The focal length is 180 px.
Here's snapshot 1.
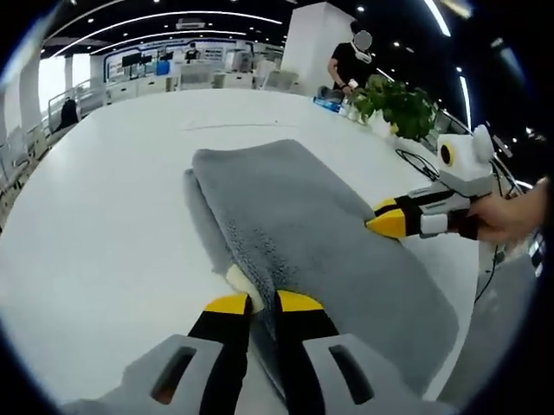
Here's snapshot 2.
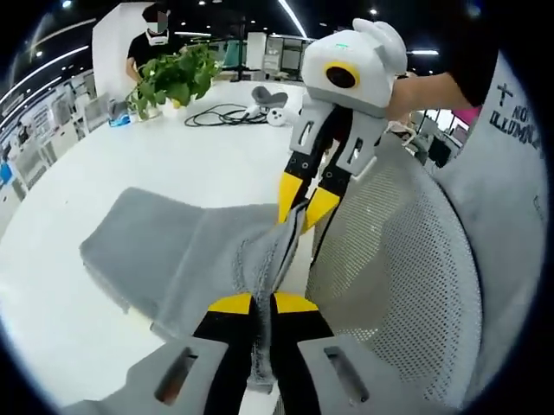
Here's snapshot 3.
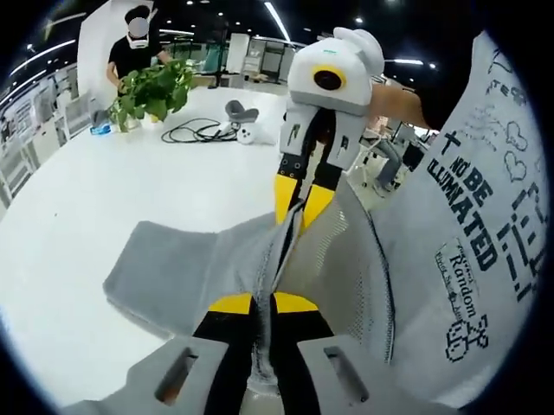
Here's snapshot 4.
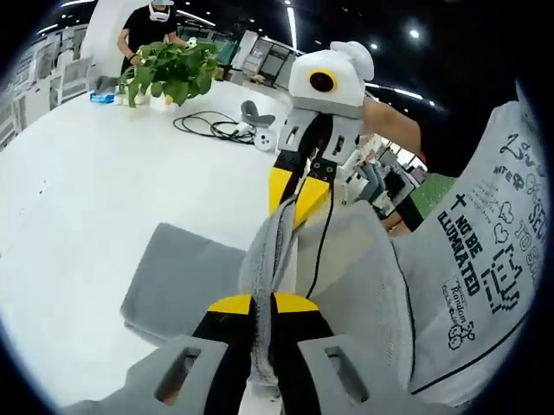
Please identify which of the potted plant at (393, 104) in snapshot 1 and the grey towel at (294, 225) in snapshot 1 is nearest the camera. The grey towel.
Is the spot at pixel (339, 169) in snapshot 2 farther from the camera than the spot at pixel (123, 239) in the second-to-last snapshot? Nope.
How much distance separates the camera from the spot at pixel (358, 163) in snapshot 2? 0.140 metres.
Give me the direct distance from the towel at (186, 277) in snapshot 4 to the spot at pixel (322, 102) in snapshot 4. 0.290 metres.
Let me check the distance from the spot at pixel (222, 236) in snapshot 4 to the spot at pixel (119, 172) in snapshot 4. 0.279 metres.
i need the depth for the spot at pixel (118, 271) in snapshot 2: 0.178 metres.
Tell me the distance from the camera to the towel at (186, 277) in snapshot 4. 0.245 metres.
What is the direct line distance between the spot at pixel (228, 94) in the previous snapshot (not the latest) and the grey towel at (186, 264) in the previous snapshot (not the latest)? 1.350 metres.
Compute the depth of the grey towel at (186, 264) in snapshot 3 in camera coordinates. 0.285 metres.
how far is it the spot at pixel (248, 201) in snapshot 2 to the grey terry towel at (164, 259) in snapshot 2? 0.166 metres.
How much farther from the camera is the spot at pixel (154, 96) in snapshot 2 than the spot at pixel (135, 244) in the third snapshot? 0.182 metres.
